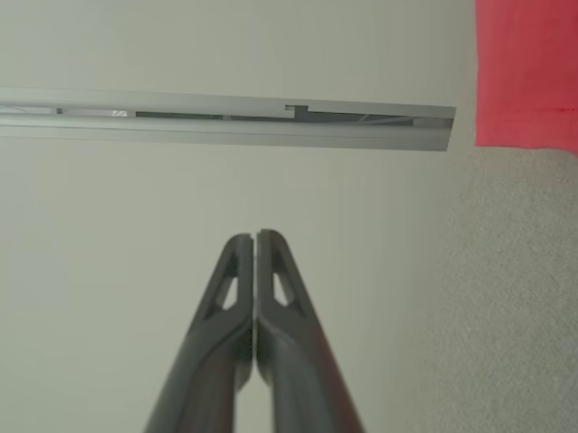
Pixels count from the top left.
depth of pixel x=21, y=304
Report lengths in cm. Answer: 88.8cm
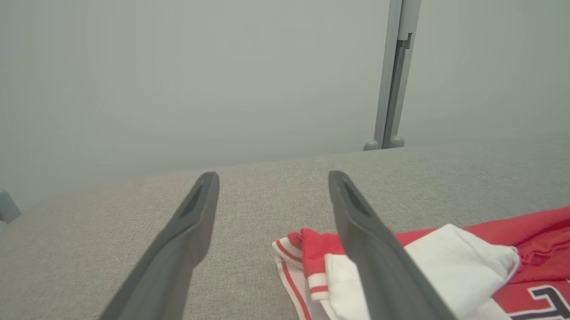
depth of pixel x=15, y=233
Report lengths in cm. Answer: 31.5cm
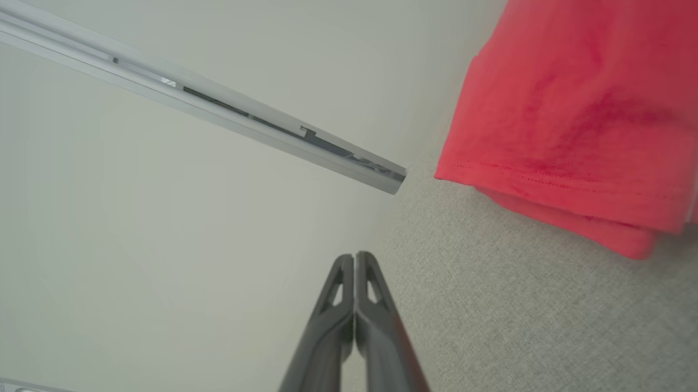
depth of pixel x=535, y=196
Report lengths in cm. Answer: 17.1cm
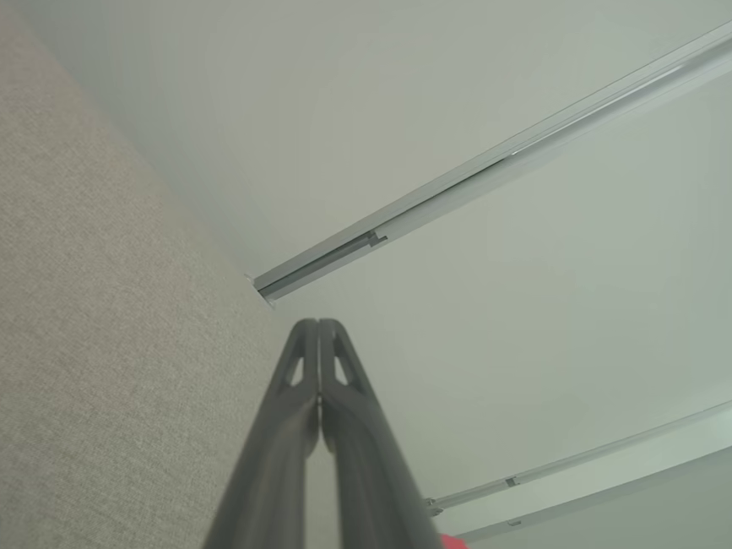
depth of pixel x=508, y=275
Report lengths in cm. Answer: 88.5cm
